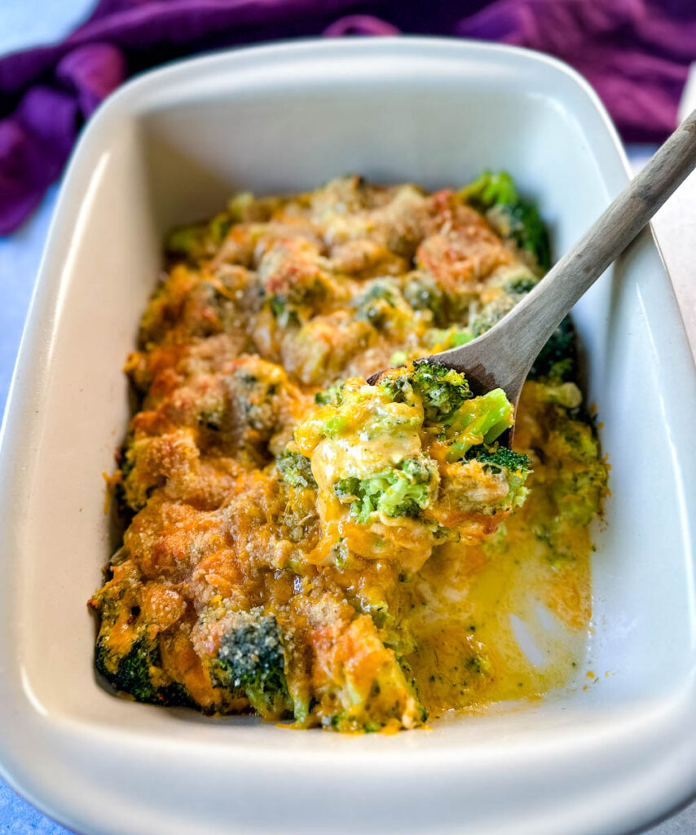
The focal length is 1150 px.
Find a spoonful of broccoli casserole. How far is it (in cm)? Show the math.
Location: (407, 465)
Opposite edges: (288, 483), (524, 455)
Size in pixels = √((524 − 288)² + (483 − 455)²) = 238 px
Actual size ≈ 8.3 cm
Depth = focal length × actual size ÷ size in pixels = 1150 × 8.3 ÷ 238 = 40.1 cm
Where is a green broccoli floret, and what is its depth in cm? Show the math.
Location: (254, 661)
Opposite edges: (240, 611), (270, 716)
Size in pixels = √((270 − 240)² + (716 − 611)²) = 109 px
Actual size ≈ 3.7 cm
Depth = focal length × actual size ÷ size in pixels = 1150 × 3.7 ÷ 109 = 39.0 cm
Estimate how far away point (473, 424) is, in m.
0.414
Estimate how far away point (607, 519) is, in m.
0.437
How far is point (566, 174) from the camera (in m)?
0.503
